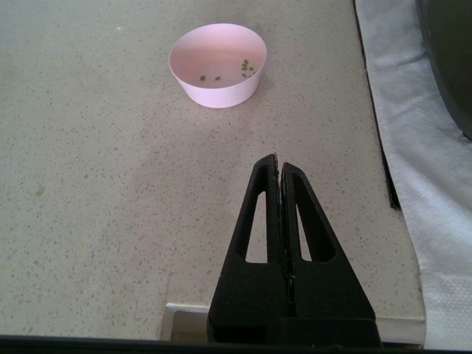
need width of the small pink bowl at (220, 93)
=> The small pink bowl at (220, 93): about 12.2 centimetres.
How far is the bench at (77, 171) located from the small pink bowl at (220, 93)?
=> I get 19.2 centimetres.
